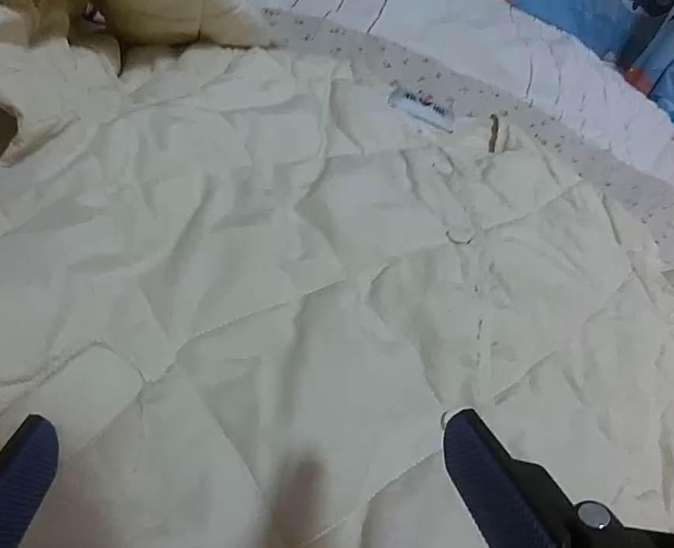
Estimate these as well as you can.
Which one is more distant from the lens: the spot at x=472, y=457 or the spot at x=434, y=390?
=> spot at x=434, y=390
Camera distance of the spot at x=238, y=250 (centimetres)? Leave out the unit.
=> 22.4
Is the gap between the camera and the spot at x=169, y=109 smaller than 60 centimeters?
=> Yes.
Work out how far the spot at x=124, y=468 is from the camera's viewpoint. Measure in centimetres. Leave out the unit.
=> 13.6
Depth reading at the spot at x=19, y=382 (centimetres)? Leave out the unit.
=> 13.5
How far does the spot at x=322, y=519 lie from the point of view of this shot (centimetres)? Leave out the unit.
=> 15.2
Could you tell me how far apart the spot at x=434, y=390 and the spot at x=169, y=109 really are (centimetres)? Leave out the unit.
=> 21.9
